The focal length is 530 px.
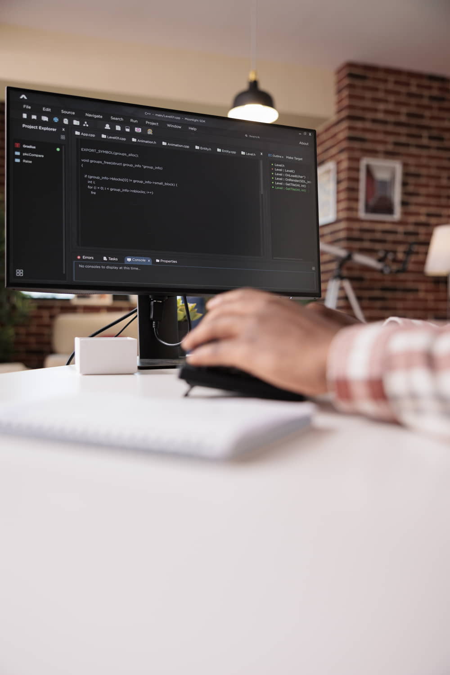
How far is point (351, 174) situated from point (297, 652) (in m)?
4.67

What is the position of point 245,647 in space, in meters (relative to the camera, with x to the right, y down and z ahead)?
(0.01, 0.13, 0.23)

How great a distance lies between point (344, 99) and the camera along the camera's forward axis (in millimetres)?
4477

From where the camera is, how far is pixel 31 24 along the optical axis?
3938 millimetres

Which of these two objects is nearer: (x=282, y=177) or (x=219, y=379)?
(x=219, y=379)

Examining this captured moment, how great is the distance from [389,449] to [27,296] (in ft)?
15.0

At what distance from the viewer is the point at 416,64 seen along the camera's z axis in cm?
450

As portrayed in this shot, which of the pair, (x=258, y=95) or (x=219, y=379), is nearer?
(x=219, y=379)

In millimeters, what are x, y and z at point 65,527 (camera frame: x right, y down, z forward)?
(-70, 83, 233)

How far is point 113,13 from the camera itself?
12.3ft

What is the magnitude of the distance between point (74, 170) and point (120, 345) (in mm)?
293

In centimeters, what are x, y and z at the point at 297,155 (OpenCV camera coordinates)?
(14, -34, 100)

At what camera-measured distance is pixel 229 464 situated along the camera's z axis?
0.96ft

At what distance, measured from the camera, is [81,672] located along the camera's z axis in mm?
247

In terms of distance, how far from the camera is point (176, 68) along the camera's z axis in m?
4.29

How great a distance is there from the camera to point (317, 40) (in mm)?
4070

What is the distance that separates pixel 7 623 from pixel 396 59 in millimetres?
5059

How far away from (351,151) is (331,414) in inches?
176

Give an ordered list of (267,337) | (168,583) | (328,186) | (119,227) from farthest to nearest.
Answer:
1. (328,186)
2. (119,227)
3. (267,337)
4. (168,583)

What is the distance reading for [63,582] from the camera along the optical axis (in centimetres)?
23

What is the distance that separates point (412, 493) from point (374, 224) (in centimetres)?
466

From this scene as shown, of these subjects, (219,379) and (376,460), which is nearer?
(376,460)

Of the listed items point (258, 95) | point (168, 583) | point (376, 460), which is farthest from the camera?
point (258, 95)
